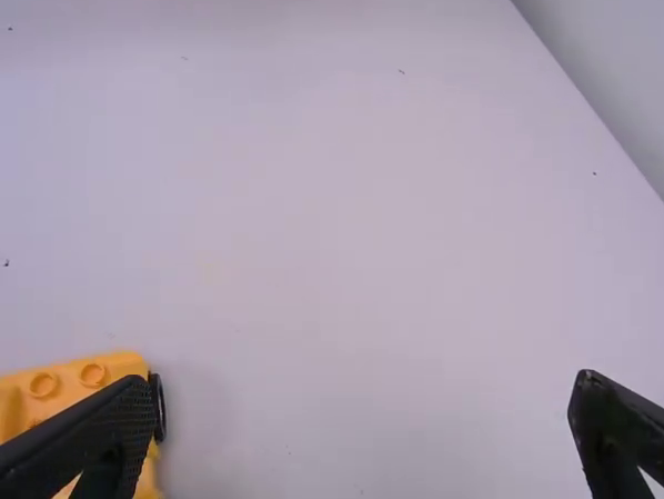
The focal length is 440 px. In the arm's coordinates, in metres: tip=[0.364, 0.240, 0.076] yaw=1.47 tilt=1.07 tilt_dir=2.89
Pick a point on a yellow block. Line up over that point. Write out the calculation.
Yellow block: at (36, 393)
Spot straight below the gripper: (292, 462)
Error right in the image ≈ -0.097 m
Error up in the image ≈ 0.016 m
Image right, in the arm's axes = (cos(yaw), sin(yaw)) = (cos(1.47), sin(1.47)) = (0.101, 0.995)
Image up, in the arm's axes = (-sin(yaw), cos(yaw)) = (-0.995, 0.101)
Move = error right × image right + error up × image up = -0.097 × (0.101, 0.995) + 0.016 × (-0.995, 0.101) = (-0.026, -0.095) m
Target = tip + move = (0.364, 0.240) + (-0.026, -0.095) = (0.338, 0.145) m
Length of the move = √((-0.026)² + (-0.095)²) = 0.098 m
Lined up already (within 0.02 m)? 0.098 ≥ 0.02, so no
